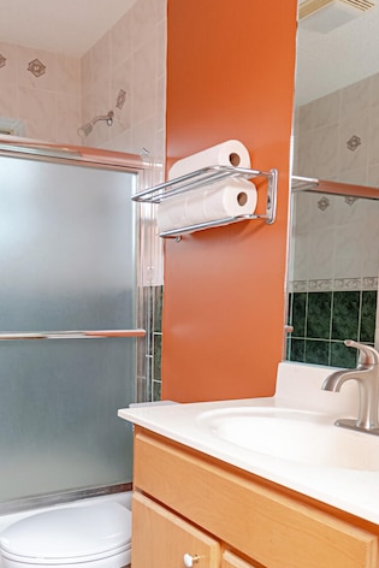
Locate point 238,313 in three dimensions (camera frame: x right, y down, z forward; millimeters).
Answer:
(153, 106, 1772)

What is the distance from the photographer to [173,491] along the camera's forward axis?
1.14 metres

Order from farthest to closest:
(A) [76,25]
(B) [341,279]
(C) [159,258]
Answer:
(A) [76,25] > (C) [159,258] > (B) [341,279]

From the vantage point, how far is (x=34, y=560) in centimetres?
135

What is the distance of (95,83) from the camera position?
277 cm

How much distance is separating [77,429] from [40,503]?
0.33 m

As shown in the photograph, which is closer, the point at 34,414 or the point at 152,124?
the point at 34,414

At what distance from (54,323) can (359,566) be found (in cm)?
149

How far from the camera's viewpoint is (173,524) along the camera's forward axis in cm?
112

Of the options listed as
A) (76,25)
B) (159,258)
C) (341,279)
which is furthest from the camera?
(76,25)

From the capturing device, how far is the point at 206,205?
1.72m

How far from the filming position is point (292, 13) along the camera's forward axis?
1.67m

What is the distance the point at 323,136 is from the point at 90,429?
1.32 meters

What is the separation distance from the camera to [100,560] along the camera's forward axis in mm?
1389

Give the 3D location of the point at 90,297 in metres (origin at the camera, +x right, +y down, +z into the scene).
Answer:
(-0.40, 0.06, 2.09)

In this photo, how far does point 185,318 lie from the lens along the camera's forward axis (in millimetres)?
2019

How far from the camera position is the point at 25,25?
2572mm

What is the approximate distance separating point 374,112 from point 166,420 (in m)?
0.88

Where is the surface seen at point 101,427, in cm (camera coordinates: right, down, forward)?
(-36, 59, 209)

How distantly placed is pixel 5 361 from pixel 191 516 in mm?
1068

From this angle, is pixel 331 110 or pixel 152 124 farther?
pixel 152 124

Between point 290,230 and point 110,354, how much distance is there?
0.92 metres

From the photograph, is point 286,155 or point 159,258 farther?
point 159,258
